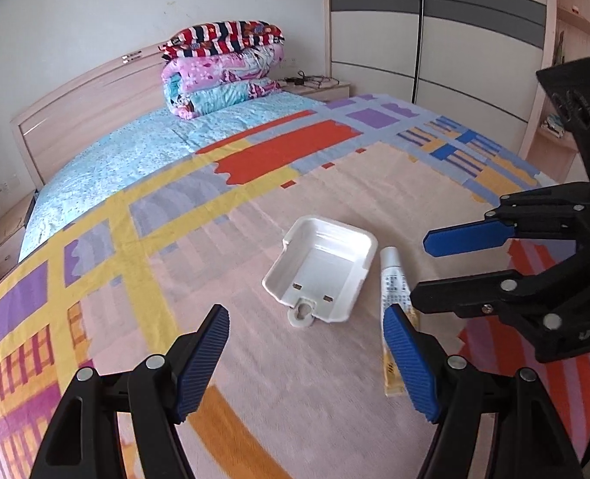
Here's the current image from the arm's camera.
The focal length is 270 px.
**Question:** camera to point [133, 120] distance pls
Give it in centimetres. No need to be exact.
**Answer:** That's 135 centimetres.

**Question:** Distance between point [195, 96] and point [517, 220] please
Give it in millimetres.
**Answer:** Straight line: 1443 millimetres.

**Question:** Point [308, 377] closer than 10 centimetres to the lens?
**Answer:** No.

